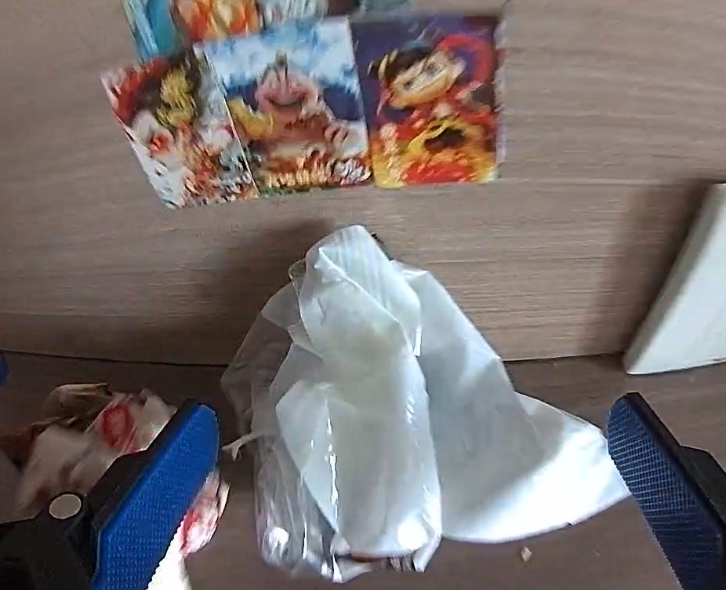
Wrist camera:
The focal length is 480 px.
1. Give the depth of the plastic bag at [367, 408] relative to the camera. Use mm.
102
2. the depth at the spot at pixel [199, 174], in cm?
10.5
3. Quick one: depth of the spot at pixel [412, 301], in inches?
4.3
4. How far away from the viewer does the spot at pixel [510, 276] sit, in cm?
12.6
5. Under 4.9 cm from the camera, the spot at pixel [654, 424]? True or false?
False.
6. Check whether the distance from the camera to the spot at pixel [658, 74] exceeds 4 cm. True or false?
True.
